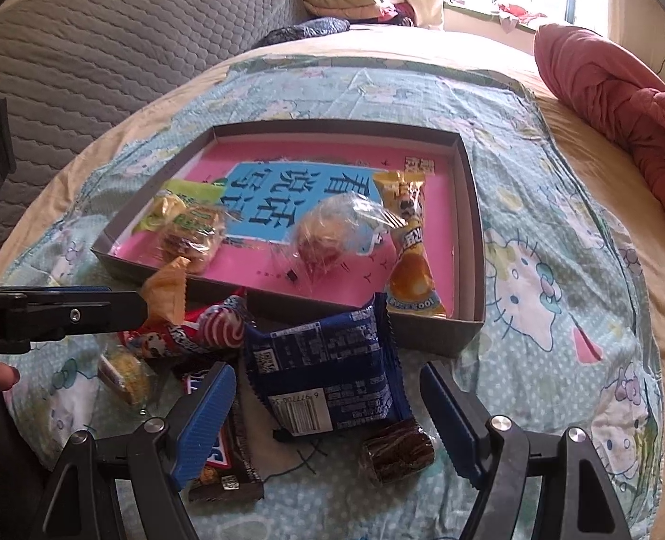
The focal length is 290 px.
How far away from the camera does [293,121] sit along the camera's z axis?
0.30 m

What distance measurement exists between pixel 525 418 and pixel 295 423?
0.403ft

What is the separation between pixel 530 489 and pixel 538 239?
0.20 m

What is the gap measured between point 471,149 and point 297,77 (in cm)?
40.2

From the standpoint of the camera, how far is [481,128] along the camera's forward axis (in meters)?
0.34

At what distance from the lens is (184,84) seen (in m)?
0.62

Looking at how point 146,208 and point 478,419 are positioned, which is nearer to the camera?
point 478,419

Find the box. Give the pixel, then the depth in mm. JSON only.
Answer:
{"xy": [469, 221], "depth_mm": 189}

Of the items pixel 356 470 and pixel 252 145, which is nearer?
pixel 356 470

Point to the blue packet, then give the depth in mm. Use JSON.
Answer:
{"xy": [328, 373], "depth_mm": 118}

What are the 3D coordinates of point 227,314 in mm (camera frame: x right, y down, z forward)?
(-55, 23, 143)

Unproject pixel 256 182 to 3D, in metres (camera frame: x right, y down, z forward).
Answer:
(-0.073, -0.086, 0.267)

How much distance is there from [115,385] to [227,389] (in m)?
0.08

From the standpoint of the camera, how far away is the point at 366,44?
73.2 centimetres

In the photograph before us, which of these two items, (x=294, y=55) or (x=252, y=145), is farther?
(x=294, y=55)

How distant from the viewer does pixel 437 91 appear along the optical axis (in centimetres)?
42.2

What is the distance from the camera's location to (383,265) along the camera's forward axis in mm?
190

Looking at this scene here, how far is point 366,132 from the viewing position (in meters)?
0.29

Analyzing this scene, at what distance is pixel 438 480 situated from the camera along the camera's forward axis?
0.10 m
